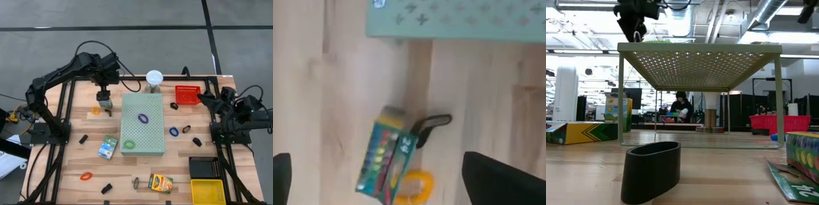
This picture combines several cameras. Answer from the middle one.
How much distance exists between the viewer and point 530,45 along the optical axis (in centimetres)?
33.9

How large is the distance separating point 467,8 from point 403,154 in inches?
5.13

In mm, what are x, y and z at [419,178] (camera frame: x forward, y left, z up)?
(355, -11, -94)

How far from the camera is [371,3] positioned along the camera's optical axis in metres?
0.20

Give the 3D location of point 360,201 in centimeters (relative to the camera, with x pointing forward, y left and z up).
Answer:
(36.2, 6.5, -13.1)

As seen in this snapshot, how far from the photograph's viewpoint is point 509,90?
1.131 ft

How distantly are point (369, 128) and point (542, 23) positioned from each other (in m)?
0.22

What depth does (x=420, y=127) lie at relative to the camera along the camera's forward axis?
0.34m

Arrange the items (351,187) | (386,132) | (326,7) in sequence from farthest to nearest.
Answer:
(351,187) → (326,7) → (386,132)

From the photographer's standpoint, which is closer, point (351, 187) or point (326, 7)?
point (326, 7)

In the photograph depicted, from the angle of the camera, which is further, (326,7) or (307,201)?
(307,201)

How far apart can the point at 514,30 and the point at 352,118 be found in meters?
0.21

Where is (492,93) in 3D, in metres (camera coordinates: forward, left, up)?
(0.345, -0.091, 0.010)

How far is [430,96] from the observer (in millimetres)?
345

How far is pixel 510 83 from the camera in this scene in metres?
0.34

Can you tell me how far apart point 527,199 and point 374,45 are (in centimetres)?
28.4

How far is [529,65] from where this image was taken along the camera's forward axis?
34.1cm

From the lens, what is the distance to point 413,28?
0.20 meters

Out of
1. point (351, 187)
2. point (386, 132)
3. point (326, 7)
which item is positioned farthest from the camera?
point (351, 187)

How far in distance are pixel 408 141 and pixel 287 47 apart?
202 mm

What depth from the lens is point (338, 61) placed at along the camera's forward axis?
1.114ft

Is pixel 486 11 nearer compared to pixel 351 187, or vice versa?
pixel 486 11
